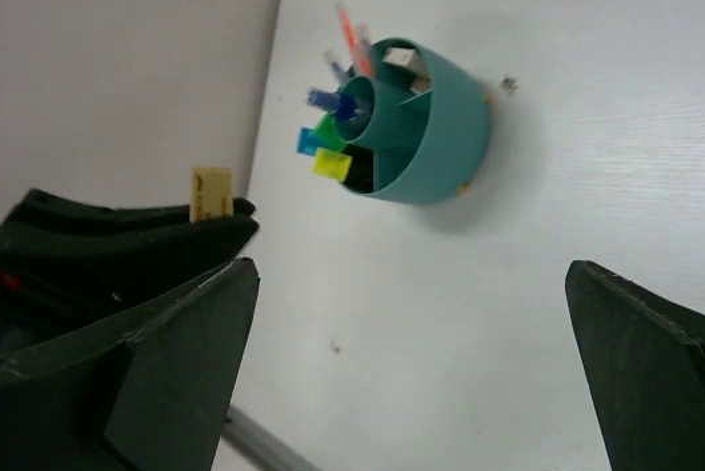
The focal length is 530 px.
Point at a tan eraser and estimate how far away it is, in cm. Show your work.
Pixel: (211, 191)
Endpoints: (211, 167), (211, 218)
Span in pixels = 218 - 167 = 51 px
Physical span ≈ 2.8 cm
Distance = focal length · physical span / span in pixels = 530 · 2.8 / 51 = 29.1 cm
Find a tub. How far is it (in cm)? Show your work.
Pixel: (440, 147)
Endpoints: (399, 201), (426, 47)
Span in pixels = √((426 - 399)² + (201 - 47)²) = 156 px
Physical span ≈ 13.6 cm
Distance = focal length · physical span / span in pixels = 530 · 13.6 / 156 = 46.2 cm
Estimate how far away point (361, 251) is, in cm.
61.1
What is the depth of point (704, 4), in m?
0.38
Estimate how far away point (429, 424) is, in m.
0.50
